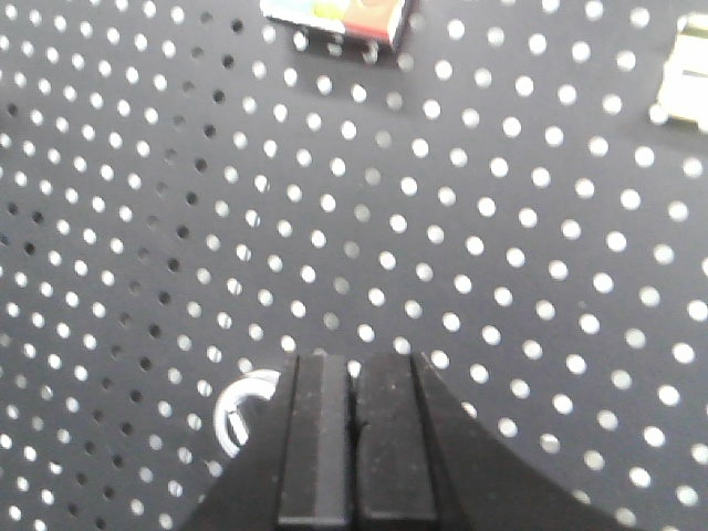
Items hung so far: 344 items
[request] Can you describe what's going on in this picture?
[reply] The camera is looking at a dark panel covered in rows of small round holes, most of them showing bright behind. Dark gripper fingers reach up from the bottom edge, near a white curved object. Parts of a colourful item and a pale yellowish one show along the top and right edges.
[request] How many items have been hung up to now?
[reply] 344 items
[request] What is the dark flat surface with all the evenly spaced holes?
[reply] It is a black pegboard.
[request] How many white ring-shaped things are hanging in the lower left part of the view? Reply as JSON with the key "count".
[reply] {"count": 1}
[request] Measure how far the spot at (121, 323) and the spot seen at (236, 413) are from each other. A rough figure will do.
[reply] about 0.07 meters
